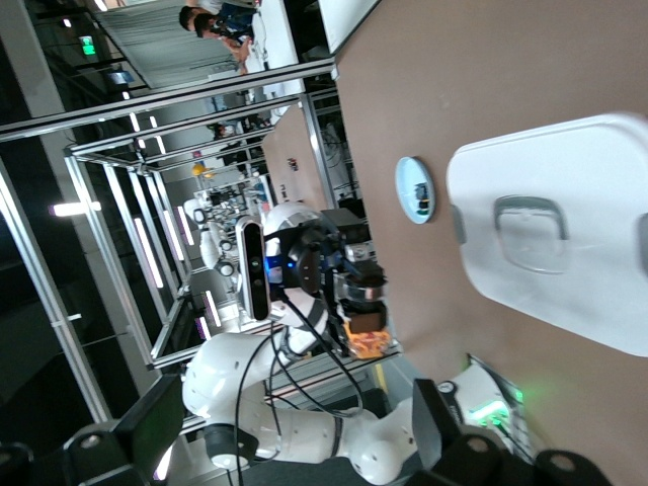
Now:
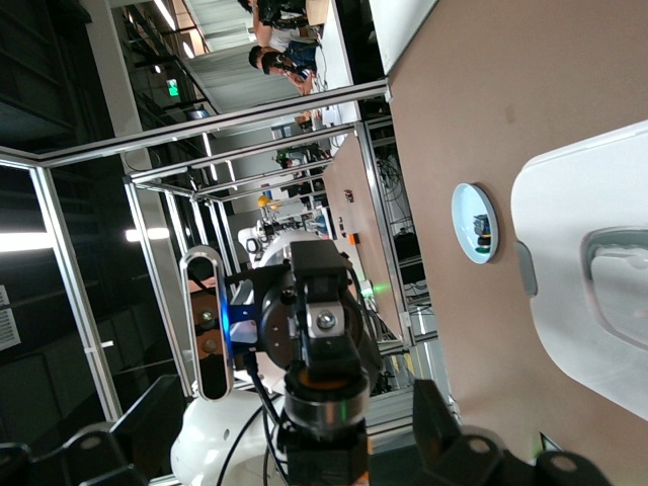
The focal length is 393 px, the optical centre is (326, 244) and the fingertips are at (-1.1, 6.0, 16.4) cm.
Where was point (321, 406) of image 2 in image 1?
[365, 290]
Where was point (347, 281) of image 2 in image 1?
[366, 232]
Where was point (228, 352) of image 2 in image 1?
[269, 288]
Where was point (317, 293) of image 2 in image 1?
[350, 238]
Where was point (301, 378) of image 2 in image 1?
[351, 282]
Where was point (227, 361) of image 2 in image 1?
[269, 294]
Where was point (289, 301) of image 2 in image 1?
[315, 249]
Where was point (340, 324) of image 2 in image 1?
[366, 254]
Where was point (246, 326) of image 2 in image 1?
[274, 271]
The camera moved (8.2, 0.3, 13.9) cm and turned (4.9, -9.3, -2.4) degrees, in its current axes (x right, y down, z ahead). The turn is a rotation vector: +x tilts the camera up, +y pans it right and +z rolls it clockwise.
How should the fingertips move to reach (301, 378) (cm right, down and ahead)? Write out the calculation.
Same point in image 1: (351, 282)
Lens distortion: small
With the camera's turn undone = (351, 282) rotated by (-4.9, 9.3, 2.4) degrees = (415, 320)
Parallax in x = 415 - 301 = 114 px
Pixels from centre = 415 - 326 = 89 px
Depth = (focal length · move right - pixels from centre · move ahead) / parallax = (393 · 8.2 - 89 · 13.9) / 114 = (3222.6 - 1237.1) / 114 = 1985.5 / 114 = 17.4 cm
Right of the camera = (x - centre x) · depth / focal length = (301 - 326) · 17.4 / 393 = -1.1 cm
Down from the camera = (y - centre y) · depth / focal length = (378 - 244) · 17.4 / 393 = 5.9 cm
Offset = (right, down, depth) - fingertips = (-1.1, 5.9, 17.4) - (-1.1, 6.0, 16.4) = (0.0, -0.1, 1.0) cm
If I closed now, would that point be between the fingertips? maybe
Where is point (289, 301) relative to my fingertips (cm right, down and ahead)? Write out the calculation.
Same point in image 1: (315, 249)
Lens distortion: small
With the camera's turn undone = (315, 249) rotated by (-4.9, 9.3, 2.4) degrees = (378, 284)
Parallax in x = 378 - 289 = 89 px
Pixels from centre = 378 - 326 = 52 px
Depth = (focal length · move right - pixels from centre · move ahead) / parallax = (393 · 8.2 - 52 · 13.9) / 89 = (3222.6 - 722.8) / 89 = 2499.8 / 89 = 28.1 cm
Right of the camera = (x - centre x) · depth / focal length = (289 - 326) · 28.1 / 393 = -2.6 cm
Down from the camera = (y - centre y) · depth / focal length = (301 - 244) · 28.1 / 393 = 4.1 cm
Offset = (right, down, depth) - fingertips = (-2.6, 4.1, 28.1) - (-1.1, 6.0, 16.4) = (-1.5, -1.9, 11.7) cm
If I closed now, would that point be between the fingertips? no
